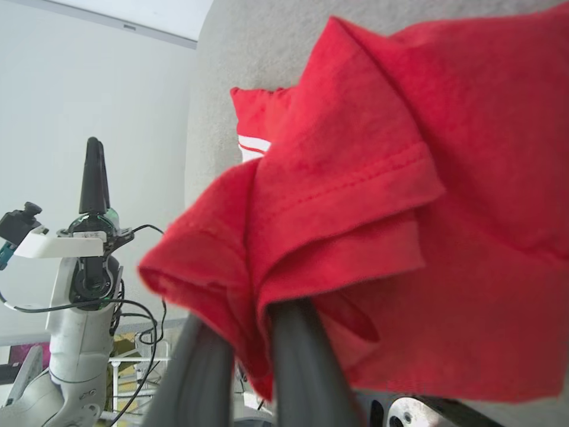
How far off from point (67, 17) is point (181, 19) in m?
0.334

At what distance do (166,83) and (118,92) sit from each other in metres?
0.147

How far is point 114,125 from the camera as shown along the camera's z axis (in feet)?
2.638

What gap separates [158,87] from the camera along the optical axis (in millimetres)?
871

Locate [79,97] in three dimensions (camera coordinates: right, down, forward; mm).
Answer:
(-595, -339, 767)

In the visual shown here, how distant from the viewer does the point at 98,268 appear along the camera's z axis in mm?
296

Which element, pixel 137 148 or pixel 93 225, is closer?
pixel 93 225

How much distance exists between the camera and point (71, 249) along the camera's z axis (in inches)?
10.66

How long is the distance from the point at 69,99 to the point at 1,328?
644mm

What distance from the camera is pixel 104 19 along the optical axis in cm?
81.1

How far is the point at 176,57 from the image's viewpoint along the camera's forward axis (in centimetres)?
93.5

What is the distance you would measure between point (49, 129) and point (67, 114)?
0.213 feet

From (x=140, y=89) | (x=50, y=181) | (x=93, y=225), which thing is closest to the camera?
(x=93, y=225)

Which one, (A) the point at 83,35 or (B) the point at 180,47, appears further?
(B) the point at 180,47

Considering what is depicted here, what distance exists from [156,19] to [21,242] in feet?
2.838

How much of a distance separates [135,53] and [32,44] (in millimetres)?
282

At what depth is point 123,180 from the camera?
2.624ft

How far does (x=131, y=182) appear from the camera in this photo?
2.661ft

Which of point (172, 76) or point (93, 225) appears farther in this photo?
point (172, 76)

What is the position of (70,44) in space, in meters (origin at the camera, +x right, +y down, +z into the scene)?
(-0.624, -0.497, 0.761)

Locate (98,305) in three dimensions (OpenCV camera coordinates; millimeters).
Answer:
(-221, 109, 320)

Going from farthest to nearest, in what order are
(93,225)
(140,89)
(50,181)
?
1. (140,89)
2. (50,181)
3. (93,225)

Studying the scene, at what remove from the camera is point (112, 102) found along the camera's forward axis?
0.817 m
